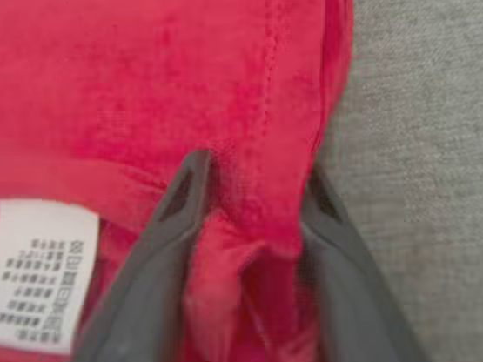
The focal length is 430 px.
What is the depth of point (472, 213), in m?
0.09
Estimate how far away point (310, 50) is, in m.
0.10
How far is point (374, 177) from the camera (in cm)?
9.3
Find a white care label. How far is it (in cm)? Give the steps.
Position in the image: (24, 275)
Opposite edges: (6, 346), (48, 201)
Size in pixels = √((48 − 6)² + (346 − 201)²) = 151 px
Actual size ≈ 3.3 cm
Depth = focal length × actual size ÷ size in pixels = 430 × 3.3 ÷ 151 = 9.4 cm
